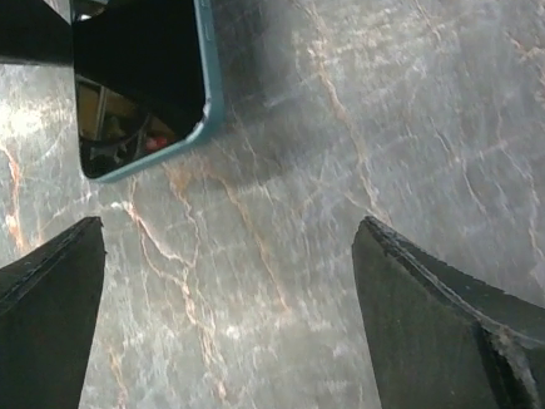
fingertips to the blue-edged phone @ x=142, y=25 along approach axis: 3.0 in.
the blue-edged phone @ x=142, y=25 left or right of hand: Left.
